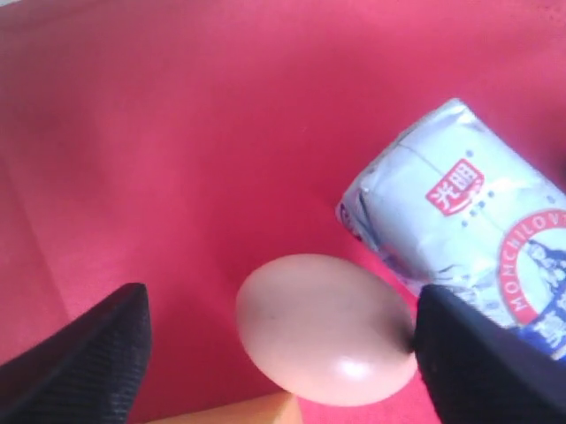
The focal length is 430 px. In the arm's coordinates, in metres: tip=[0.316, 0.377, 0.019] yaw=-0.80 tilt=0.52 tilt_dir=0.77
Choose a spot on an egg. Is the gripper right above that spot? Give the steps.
Egg: at (323, 339)
Spot straight below the gripper: (286, 314)
Error right in the picture ≈ 0.011 m
Error up in the picture ≈ -0.006 m
Picture right, in the arm's axes = (cos(yaw), sin(yaw)) = (cos(-0.80), sin(-0.80)) = (0.697, -0.717)
Picture up, in the arm's axes = (-sin(yaw), cos(yaw)) = (0.717, 0.697)
Move = error right × picture right + error up × picture up = 0.011 × (0.697, -0.717) + (-0.006) × (0.717, 0.697) = (0.003, -0.012) m
Target = tip + move = (0.316, 0.377) + (0.003, -0.012) = (0.319, 0.365) m
Distance to move = √(0.003² + (-0.012)²) = 0.012 m
Lined up (within 0.02 m)? 0.012 < 0.02, so yes
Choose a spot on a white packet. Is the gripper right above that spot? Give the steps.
White packet: at (460, 230)
Spot straight below the gripper: (286, 314)
Error right in the picture ≈ 0.048 m
Error up in the picture ≈ 0.025 m
Picture right, in the arm's axes = (cos(yaw), sin(yaw)) = (cos(-0.80), sin(-0.80)) = (0.697, -0.717)
Picture up, in the arm's axes = (-sin(yaw), cos(yaw)) = (0.717, 0.697)
Move = error right × picture right + error up × picture up = 0.048 × (0.697, -0.717) + 0.025 × (0.717, 0.697) = (0.051, -0.017) m
Target = tip + move = (0.316, 0.377) + (0.051, -0.017) = (0.367, 0.360) m
Distance to move = √(0.051² + (-0.017)²) = 0.054 m
Lined up (within 0.02 m)? 0.054 ≥ 0.02, so no
